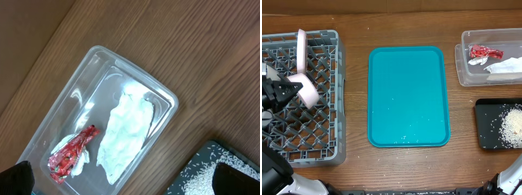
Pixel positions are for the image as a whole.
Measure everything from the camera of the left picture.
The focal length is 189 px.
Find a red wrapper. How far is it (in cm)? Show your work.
Position in the image: (72, 153)
Endpoints: (51, 176), (92, 125)
Apparent span = √((92 − 51)² + (176 − 125)²) = 65 px
Actual span ≈ 13.6 cm
Distance = focal length × actual span / apparent span = 189 × 13.6 / 65 = 39.5 cm
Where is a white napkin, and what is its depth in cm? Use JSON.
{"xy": [124, 136], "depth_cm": 40.2}
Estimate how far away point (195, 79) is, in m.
0.385
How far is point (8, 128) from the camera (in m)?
0.505
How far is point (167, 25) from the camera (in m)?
0.406
